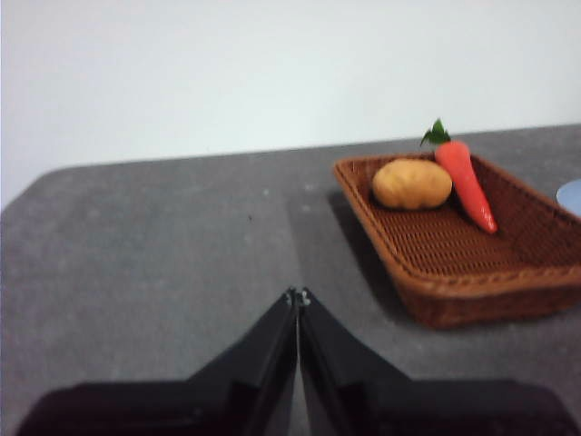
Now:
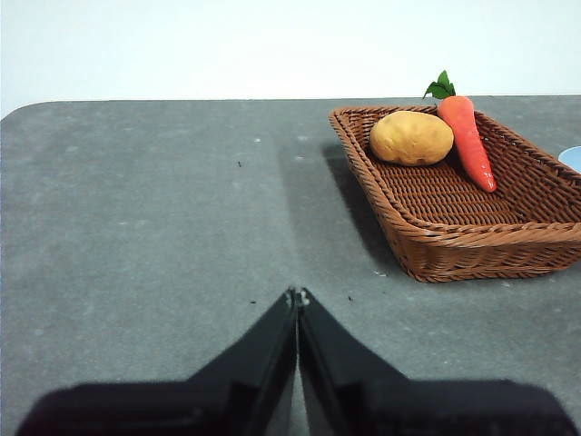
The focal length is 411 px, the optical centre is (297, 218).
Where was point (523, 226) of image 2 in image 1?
[520, 274]
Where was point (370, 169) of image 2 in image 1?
[372, 220]
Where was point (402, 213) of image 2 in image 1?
[404, 267]
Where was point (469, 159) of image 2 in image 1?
[469, 202]
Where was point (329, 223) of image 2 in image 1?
[337, 273]
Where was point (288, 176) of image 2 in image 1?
[296, 227]
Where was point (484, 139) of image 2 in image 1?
[482, 181]
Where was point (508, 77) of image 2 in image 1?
[505, 113]
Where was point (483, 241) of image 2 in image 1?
[484, 291]
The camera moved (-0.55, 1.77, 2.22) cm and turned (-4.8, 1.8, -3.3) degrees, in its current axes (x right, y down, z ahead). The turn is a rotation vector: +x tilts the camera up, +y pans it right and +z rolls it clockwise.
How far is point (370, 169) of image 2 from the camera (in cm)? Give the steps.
In image 1: (372, 220)
Lens distortion: small
Without the rotation = (372, 220) rotated by (4.8, -1.8, 3.3) degrees = (360, 190)
Shift in y = 190 − 169 = 21 px
Pixels from centre = 190 − 218 = -28 px
Depth = (focal length × move down − pixels from centre × move ahead) / shift = (411 × 1.77 − (-28) × 2.22) / 21 = (727.47 − (-62.16)) / 21 = 789.63 / 21 = 37.6 cm
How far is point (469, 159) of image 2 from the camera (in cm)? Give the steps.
In image 1: (469, 202)
Lens distortion: small
Without the rotation = (469, 202) rotated by (4.8, -1.8, 3.3) degrees = (457, 177)
Shift in y = 177 − 159 = 18 px
Pixels from centre = 177 − 218 = -41 px
Depth = (focal length × move down − pixels from centre × move ahead) / shift = (411 × 1.77 − (-41) × 2.22) / 18 = (727.47 − (-91.02)) / 18 = 818.49 / 18 = 45.5 cm
